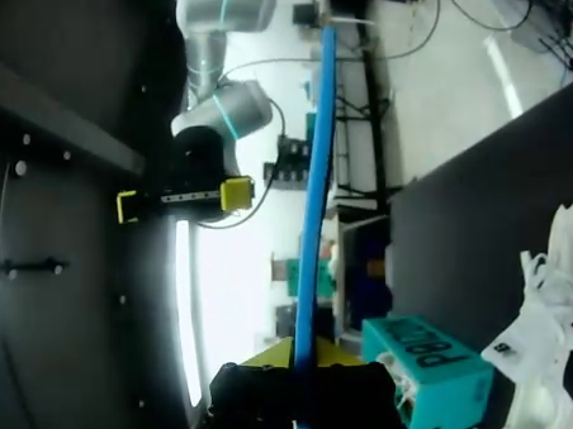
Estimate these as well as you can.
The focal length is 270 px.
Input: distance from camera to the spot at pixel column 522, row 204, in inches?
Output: 11.0 in
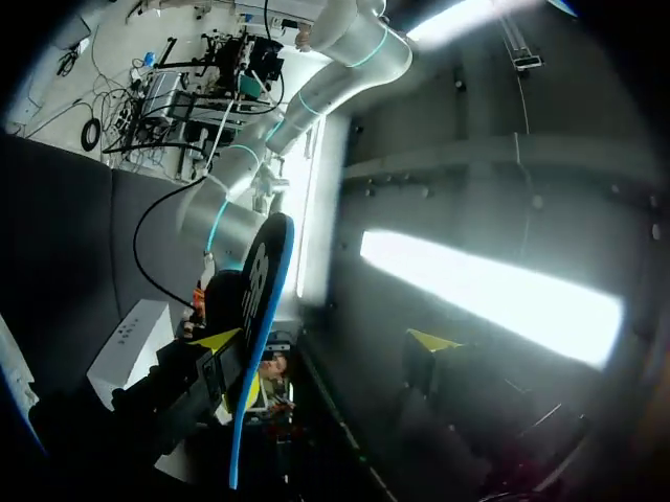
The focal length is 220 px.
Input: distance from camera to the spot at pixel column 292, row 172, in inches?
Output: 183.6 in
